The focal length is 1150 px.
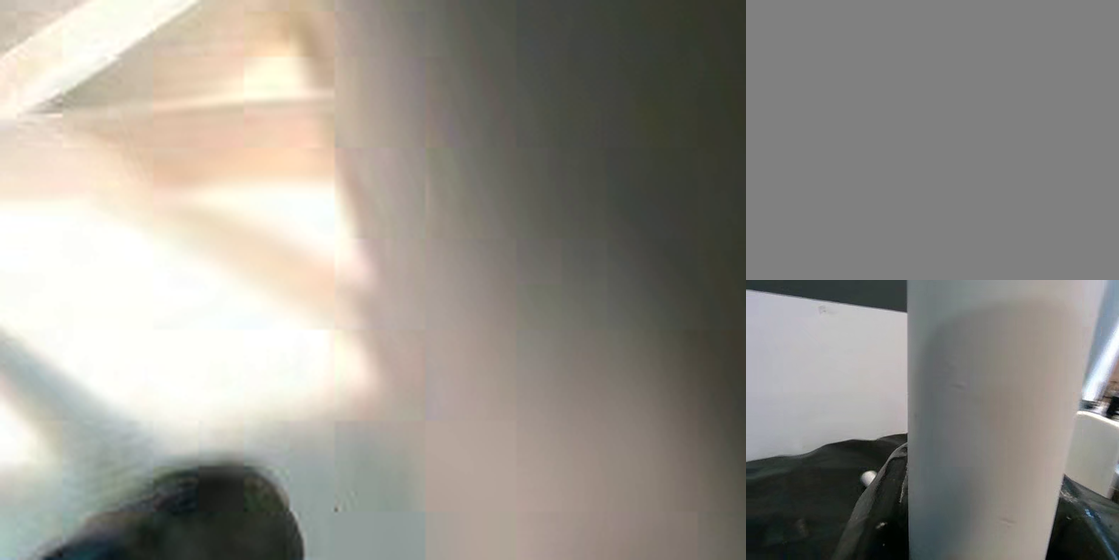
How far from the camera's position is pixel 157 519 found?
8.7cm

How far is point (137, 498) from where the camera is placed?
0.095 m

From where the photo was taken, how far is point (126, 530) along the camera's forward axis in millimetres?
86

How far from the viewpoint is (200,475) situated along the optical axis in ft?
0.321
